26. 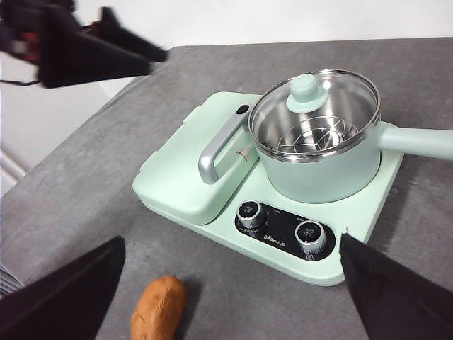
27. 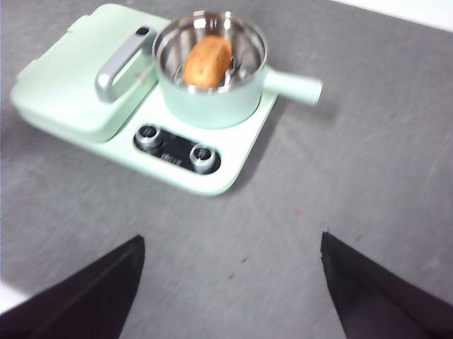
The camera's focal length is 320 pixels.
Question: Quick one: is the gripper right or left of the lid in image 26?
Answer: Left.

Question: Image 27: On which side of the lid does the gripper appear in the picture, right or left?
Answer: Right.

